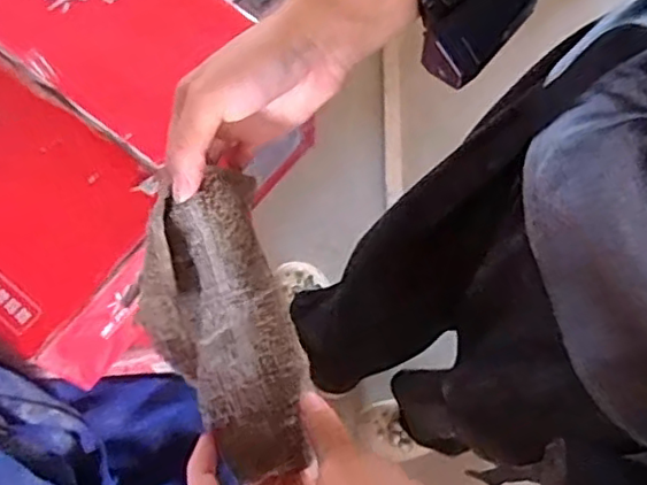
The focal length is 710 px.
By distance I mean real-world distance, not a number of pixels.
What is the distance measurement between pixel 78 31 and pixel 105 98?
55mm

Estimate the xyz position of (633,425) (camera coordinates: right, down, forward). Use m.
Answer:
(0.160, 0.094, 0.362)

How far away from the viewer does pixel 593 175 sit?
0.367 m

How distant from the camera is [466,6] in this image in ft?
1.171

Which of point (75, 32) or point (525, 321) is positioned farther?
point (75, 32)

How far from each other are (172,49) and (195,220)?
0.942 ft

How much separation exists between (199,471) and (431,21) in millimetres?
255

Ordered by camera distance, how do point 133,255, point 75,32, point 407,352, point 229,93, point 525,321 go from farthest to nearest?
1. point 407,352
2. point 75,32
3. point 133,255
4. point 525,321
5. point 229,93

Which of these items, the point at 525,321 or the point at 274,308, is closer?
the point at 274,308

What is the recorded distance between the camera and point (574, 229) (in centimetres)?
38.4

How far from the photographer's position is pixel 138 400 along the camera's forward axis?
2.162 ft

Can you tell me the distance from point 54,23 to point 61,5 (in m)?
0.018

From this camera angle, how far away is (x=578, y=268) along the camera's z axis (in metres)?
0.385

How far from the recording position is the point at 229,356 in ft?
1.193

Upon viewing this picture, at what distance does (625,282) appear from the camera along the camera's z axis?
1.173ft

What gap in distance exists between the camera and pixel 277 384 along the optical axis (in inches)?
14.44

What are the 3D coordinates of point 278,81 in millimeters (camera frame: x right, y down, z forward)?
(-22, -80, 346)

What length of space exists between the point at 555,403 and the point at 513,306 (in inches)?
2.87

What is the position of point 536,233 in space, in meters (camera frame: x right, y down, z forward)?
(0.126, -0.005, 0.414)

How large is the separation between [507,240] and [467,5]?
168mm

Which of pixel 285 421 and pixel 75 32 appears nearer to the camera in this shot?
pixel 285 421

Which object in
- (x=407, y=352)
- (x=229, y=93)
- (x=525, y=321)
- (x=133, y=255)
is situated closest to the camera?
(x=229, y=93)

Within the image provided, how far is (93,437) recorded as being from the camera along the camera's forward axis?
0.585 m
